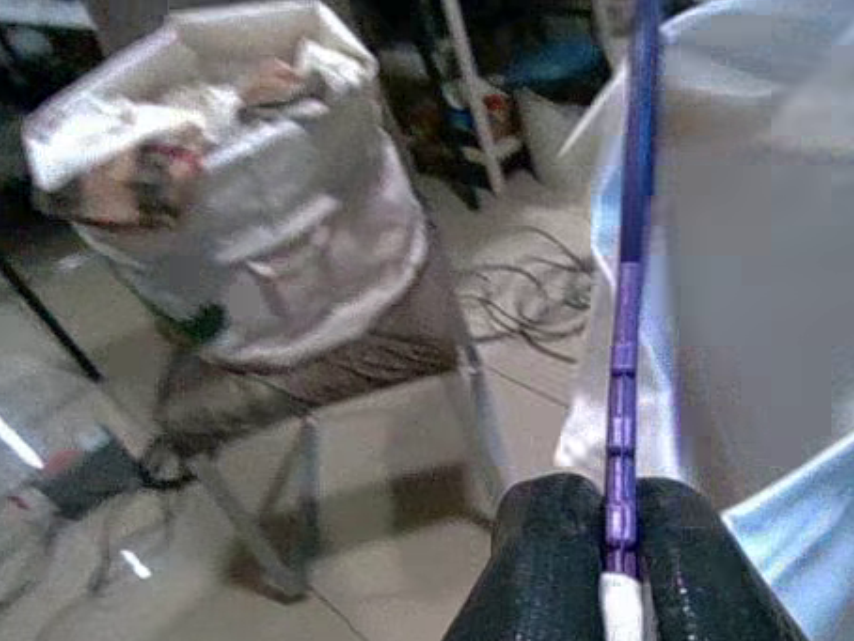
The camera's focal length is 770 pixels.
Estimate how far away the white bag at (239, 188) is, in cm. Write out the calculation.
Actual size: about 35.9 cm
Endpoints: (128, 283), (375, 74)
Size in pixels = sqrt((375 - 128)^2 + (283 - 74)^2) = 324 px
Distance from the camera = focal length * actual size / size in pixels = 770 * 35.9 / 324 = 85.3 cm
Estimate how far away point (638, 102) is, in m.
0.146
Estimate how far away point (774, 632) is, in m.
0.067
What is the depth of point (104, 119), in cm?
80.2
